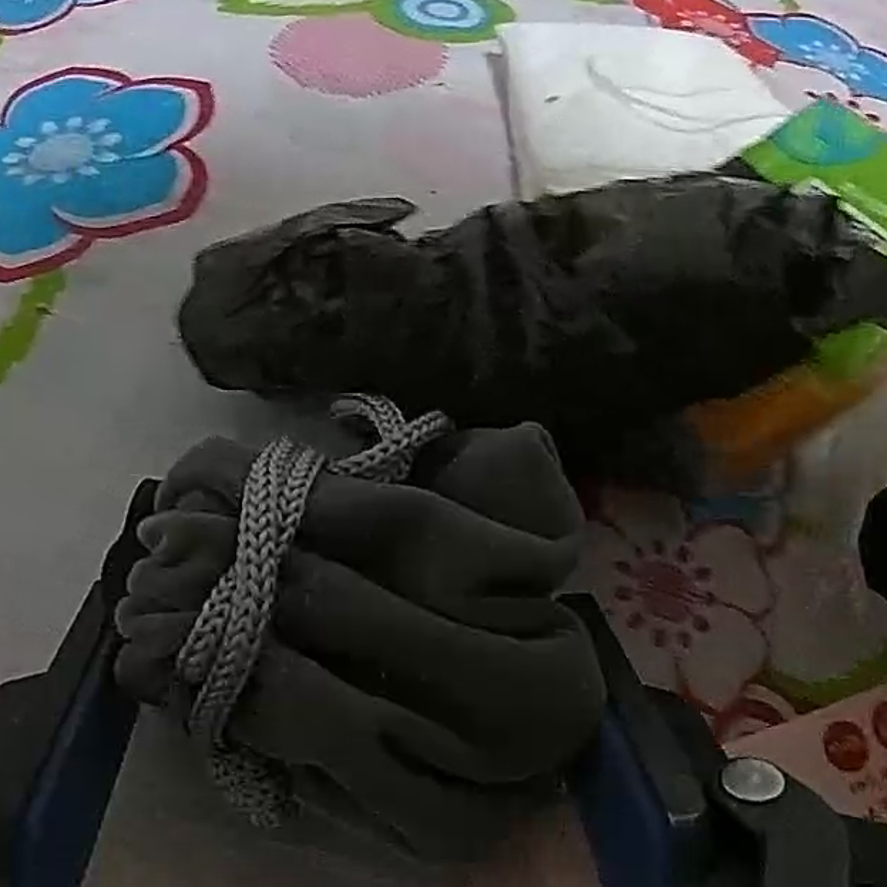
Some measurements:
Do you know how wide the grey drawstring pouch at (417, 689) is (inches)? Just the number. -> 2.1
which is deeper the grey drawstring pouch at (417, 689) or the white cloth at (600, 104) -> white cloth
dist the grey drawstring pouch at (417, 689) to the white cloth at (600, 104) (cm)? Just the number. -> 15.4
